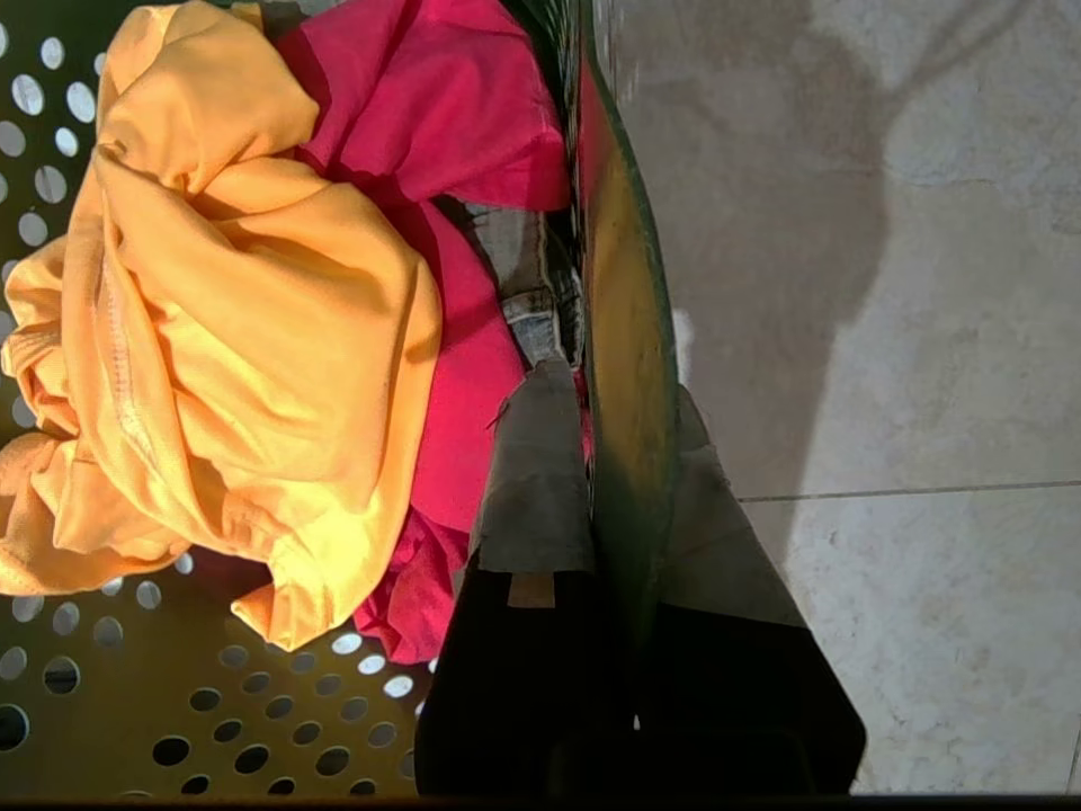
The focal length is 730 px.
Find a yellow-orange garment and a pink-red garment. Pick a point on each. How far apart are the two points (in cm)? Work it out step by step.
Yellow-orange garment: pixel (217, 356), depth ≈ 27.9 cm
Pink-red garment: pixel (418, 69), depth ≈ 31.5 cm
Difference across the image ≈ 14.6 cm
Depth difference = 31.5 - 27.9 = 3.6 cm
Total distance = sqrt(difference across the image^2 + depth difference^2) = sqrt(14.6^2 + 3.6^2) = 15.0 cm
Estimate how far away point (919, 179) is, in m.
0.419
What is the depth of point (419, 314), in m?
0.285
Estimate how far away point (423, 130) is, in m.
0.318
